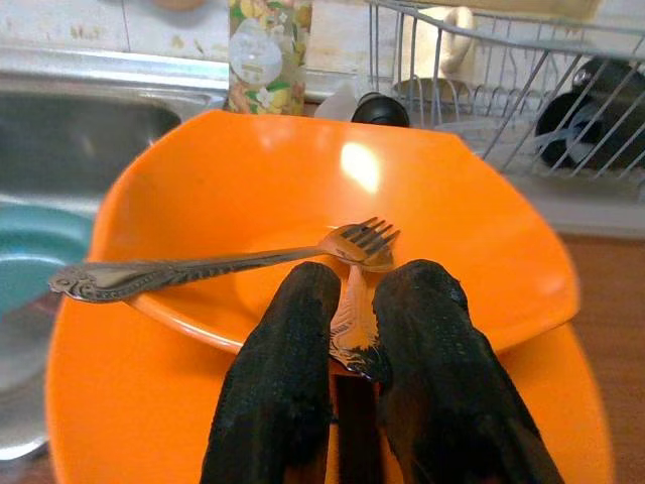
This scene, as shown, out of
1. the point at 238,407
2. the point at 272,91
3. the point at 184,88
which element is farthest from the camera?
the point at 184,88

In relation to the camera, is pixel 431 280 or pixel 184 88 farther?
pixel 184 88

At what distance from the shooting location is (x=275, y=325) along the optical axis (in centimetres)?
7.3

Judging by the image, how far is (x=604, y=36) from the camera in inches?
20.25

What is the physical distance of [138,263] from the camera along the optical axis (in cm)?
12.6

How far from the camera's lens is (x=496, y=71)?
52.7 cm

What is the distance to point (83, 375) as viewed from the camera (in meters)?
0.151

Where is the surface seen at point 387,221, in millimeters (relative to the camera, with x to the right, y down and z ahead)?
(39, -10, 243)

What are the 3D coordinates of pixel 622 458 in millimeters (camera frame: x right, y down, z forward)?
(118, 86, 160)

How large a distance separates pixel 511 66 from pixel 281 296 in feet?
1.836

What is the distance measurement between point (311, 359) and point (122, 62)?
0.548 metres

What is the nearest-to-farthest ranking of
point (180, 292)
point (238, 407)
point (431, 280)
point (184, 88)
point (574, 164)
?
point (238, 407)
point (431, 280)
point (180, 292)
point (574, 164)
point (184, 88)

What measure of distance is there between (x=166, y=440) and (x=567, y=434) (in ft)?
0.481

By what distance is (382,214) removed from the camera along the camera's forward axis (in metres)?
0.246

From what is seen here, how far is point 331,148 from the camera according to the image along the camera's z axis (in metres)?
0.254

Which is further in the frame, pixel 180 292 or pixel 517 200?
pixel 517 200

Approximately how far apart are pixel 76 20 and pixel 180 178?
43.2cm

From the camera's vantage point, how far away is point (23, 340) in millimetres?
173

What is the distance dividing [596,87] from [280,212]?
0.260m

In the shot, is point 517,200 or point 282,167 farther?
point 282,167

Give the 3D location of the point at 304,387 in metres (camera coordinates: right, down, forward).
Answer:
(-0.003, 0.023, 0.061)

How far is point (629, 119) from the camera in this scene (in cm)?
31.3

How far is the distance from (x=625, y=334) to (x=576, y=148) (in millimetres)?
180
